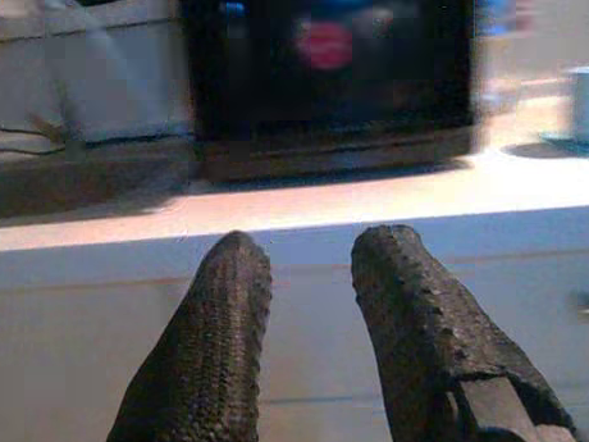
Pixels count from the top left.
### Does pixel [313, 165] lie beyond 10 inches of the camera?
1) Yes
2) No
1) Yes

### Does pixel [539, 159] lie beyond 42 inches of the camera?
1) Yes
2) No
2) No

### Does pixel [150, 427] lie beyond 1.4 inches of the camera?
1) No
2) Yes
2) Yes

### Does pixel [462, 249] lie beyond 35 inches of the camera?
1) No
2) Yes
1) No

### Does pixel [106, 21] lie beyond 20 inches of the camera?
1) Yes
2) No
1) Yes

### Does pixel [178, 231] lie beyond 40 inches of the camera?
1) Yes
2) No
2) No

